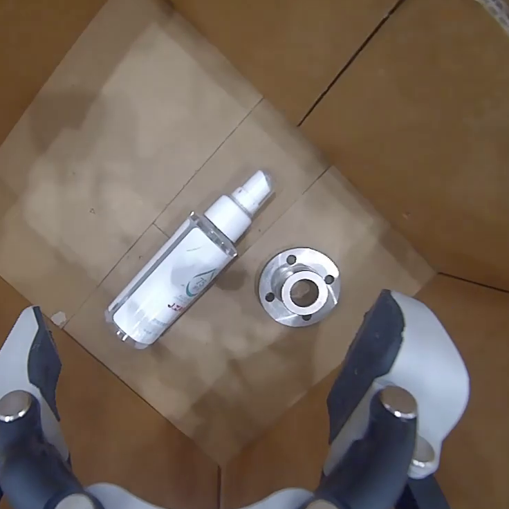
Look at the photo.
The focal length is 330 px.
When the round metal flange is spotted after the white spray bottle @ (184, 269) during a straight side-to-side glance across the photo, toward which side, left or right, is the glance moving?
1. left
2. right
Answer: 2
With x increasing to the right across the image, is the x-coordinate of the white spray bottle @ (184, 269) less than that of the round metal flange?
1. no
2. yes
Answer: 2
